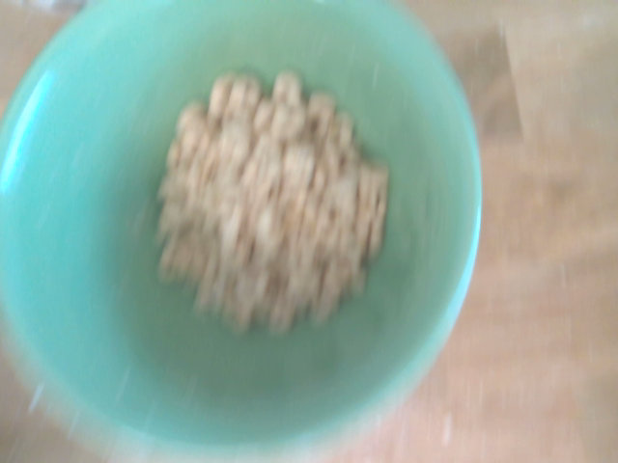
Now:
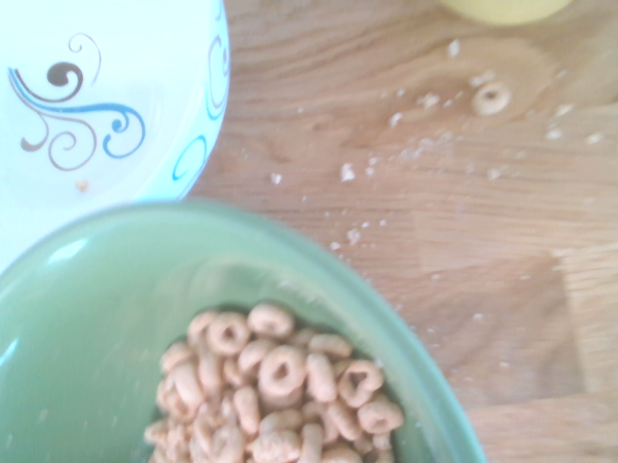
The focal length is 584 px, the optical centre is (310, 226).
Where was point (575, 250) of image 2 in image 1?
[516, 24]
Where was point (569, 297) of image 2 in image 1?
[509, 56]
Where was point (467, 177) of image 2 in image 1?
out of view
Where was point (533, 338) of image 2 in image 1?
[481, 92]
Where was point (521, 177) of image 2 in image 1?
out of view
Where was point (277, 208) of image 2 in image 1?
out of view
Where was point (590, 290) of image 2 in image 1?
[527, 55]
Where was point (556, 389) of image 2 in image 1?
[498, 130]
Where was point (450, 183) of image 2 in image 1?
out of view
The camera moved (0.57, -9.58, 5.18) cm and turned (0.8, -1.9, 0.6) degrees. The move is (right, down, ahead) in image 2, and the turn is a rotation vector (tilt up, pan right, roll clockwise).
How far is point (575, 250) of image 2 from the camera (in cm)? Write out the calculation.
Same point in image 1: (516, 24)
Lens distortion: small
Without the rotation = (516, 24) rotated by (-0.8, 1.9, -0.6) degrees = (535, 28)
Parallax in y = 28 − 250 = -222 px
Pixels from centre = 28 − 226 = -198 px
Depth = (focal length × move down − pixels from centre × move ahead) ÷ parallax = (584 × (-9.58) − (-198) × 5.18) ÷ (-222) = (-5594.72 − (-1025.64)) ÷ (-222) = -4569.08 ÷ (-222) = 20.6 cm
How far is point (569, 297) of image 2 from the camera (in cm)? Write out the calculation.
Same point in image 1: (509, 56)
Lens distortion: small
Without the rotation = (509, 56) rotated by (-0.8, 1.9, -0.6) degrees = (528, 61)
Parallax in y = 61 − 297 = -236 px
Pixels from centre = 61 − 226 = -165 px
Depth = (focal length × move down − pixels from centre × move ahead) ÷ parallax = (584 × (-9.58) − (-165) × 5.18) ÷ (-236) = (-5594.72 − (-854.7)) ÷ (-236) = -4740.02 ÷ (-236) = 20.1 cm
